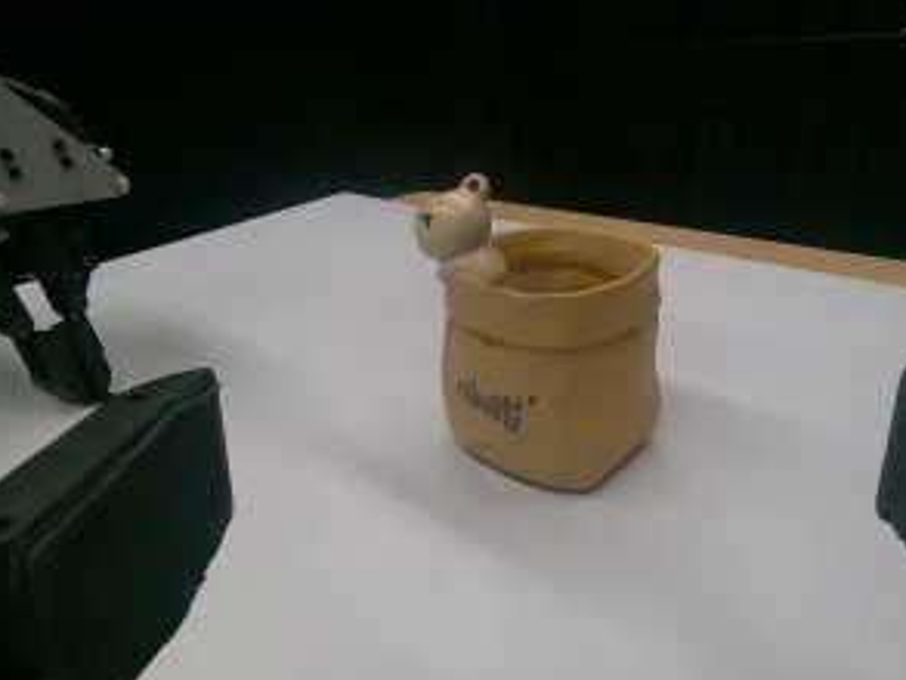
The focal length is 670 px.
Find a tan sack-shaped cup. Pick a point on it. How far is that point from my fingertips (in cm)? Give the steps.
Where the fingertips would meet: at (543, 385), depth ≈ 11.2 cm
Tan sack-shaped cup: at (548, 360), depth ≈ 22.1 cm
Forward = object depth - fingertip depth = 22.1 - 11.2 = 10.9 cm
Right of the fingertips ≈ 1.0 cm
Down from the fingertips ≈ -0.2 cm
Straight-line distance = √(forward² + right² + down²) = √(10.9² + 1.0² + (-0.2)²) = 10.9 cm
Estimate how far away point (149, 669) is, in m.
0.191
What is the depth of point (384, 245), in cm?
54.6
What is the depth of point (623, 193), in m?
1.615
